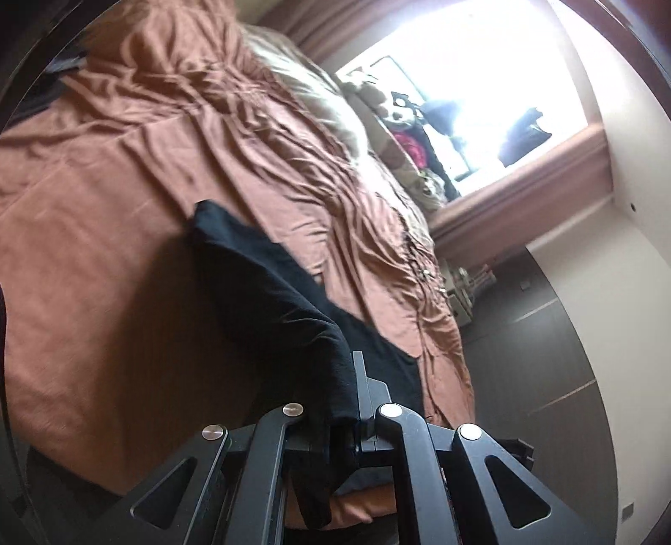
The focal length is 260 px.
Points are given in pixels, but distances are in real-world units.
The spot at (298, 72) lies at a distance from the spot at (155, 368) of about 112.3 cm.
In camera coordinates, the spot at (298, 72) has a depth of 83.5 cm.
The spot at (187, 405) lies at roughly 17.9 cm from the camera.
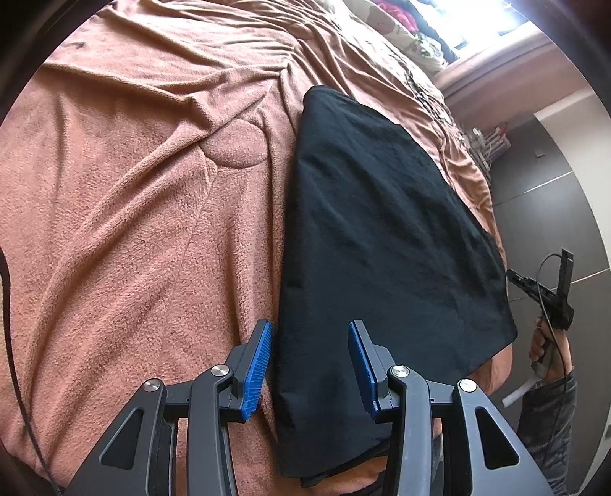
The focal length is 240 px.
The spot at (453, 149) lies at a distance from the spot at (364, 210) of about 51.6 cm.
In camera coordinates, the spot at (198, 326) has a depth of 10.0 cm.
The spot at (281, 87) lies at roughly 19.0 cm from the camera.
